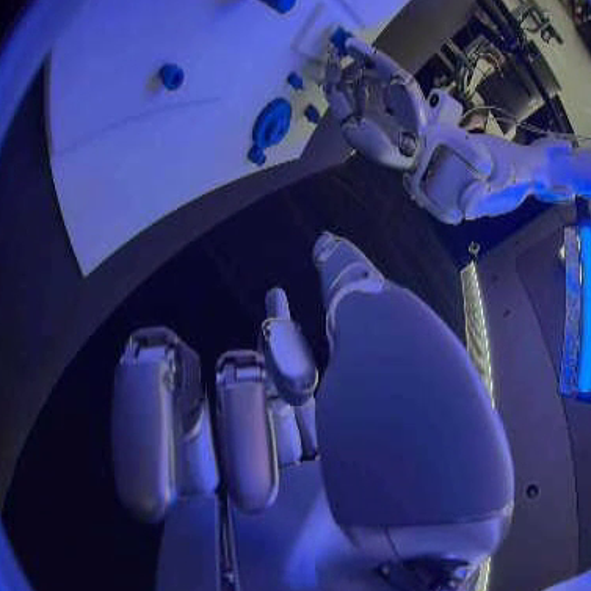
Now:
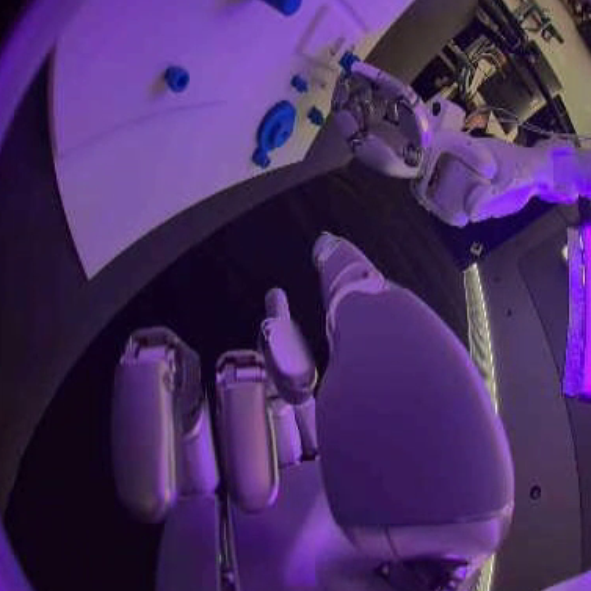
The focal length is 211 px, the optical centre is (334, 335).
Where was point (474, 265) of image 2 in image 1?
[471, 264]
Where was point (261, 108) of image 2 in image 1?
[256, 106]
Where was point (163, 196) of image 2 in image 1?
[158, 194]
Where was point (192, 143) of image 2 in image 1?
[186, 140]
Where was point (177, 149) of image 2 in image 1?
[172, 147]
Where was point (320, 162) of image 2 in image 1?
[317, 160]
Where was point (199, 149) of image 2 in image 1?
[194, 147]
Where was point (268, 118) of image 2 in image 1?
[264, 115]
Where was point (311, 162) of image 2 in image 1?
[308, 160]
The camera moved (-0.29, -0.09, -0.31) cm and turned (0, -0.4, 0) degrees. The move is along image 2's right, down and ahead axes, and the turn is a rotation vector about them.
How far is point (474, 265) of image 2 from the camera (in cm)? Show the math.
Match in image 1: (471, 264)
Lens distortion: too large to triangulate
Estimated depth: about 237.5 cm
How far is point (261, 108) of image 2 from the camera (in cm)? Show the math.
Match in image 1: (256, 106)
Lens distortion: too large to triangulate
Estimated depth: about 17.5 cm
